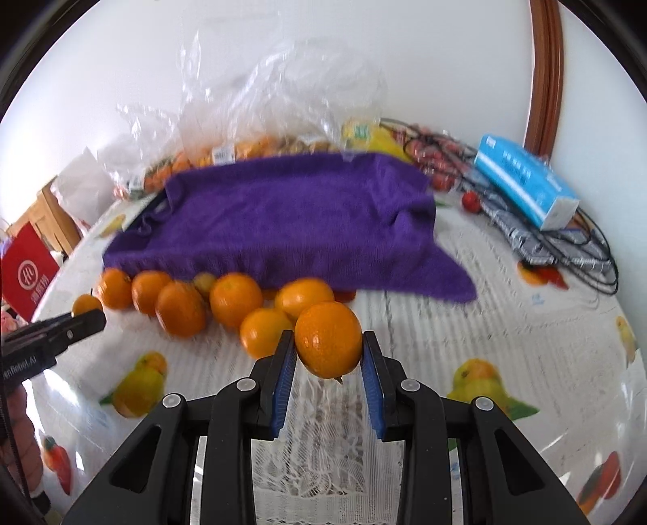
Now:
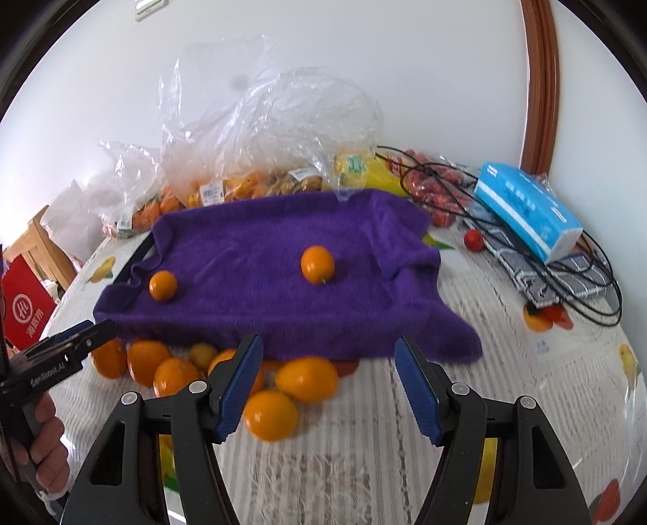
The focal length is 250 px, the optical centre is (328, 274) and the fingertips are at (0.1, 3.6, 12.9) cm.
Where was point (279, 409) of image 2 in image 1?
[275, 327]
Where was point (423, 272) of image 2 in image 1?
[419, 218]
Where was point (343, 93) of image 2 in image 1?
[351, 64]
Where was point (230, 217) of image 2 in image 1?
[240, 175]
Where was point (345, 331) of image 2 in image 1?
[344, 258]
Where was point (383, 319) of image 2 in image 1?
[379, 247]
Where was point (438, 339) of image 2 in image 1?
[432, 274]
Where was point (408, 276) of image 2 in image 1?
[404, 217]
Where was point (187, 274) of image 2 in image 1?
[197, 222]
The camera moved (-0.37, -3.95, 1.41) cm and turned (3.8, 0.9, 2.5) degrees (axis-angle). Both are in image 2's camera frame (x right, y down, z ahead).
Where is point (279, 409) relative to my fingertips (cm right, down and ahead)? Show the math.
Match in image 1: (275, 327)
Lens distortion: too large to triangulate
Depth by eye ≈ 13.2 cm
Right of the camera ≈ -2.9 cm
Down from the camera ≈ 8.1 cm
From the fingertips = (right, down, depth) - fingertips = (-2.9, 8.1, 13.2) - (0.1, 3.6, 12.9) = (-3.0, 4.5, 0.3) cm
Between the fingers? no
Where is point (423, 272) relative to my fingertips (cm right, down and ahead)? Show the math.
Match in image 1: (419, 218)
Lens distortion: too large to triangulate
Depth by eye ≈ 20.0 cm
Right of the camera ≈ 8.1 cm
Down from the camera ≈ -0.1 cm
From the fingertips = (right, down, depth) - fingertips = (8.1, -0.1, 20.0) - (0.1, 3.6, 12.9) = (8.0, -3.7, 7.1) cm
Between the fingers? no
